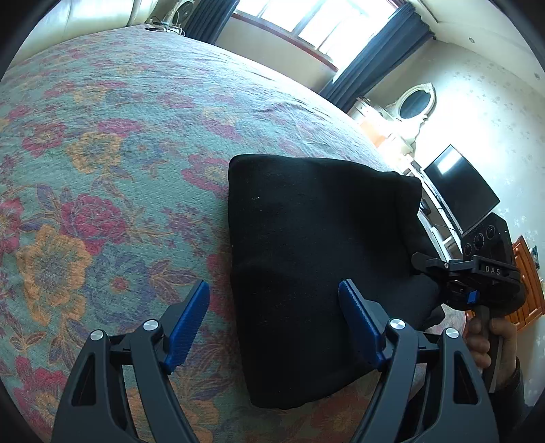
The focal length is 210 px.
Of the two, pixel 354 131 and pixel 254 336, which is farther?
pixel 354 131

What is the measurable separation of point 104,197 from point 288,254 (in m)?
0.170

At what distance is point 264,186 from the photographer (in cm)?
17.8

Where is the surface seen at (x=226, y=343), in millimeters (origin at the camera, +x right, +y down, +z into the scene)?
(-35, 86, 134)

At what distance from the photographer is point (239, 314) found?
0.432 feet

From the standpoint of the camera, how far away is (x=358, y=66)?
219.4 centimetres

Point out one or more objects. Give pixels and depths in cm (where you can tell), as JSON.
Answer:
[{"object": "black pants", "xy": [317, 239]}, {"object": "television", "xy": [460, 187]}, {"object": "oval mirror", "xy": [416, 102]}, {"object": "floral bedspread", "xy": [102, 153], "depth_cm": 16.1}, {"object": "wooden cabinet", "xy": [526, 283]}]

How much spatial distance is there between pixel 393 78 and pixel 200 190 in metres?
3.767

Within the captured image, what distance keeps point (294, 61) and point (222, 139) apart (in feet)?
10.026

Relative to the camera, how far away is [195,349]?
119 mm

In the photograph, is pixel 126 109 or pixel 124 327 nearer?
pixel 124 327

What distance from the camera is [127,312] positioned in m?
0.107

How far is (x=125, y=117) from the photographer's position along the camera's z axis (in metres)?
0.209

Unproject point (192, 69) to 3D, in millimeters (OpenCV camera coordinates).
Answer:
(-236, -455, 438)

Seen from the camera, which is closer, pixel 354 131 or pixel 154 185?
pixel 154 185

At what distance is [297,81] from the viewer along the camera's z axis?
257.3cm

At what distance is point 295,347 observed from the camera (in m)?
0.106

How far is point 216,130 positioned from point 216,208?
0.166 metres
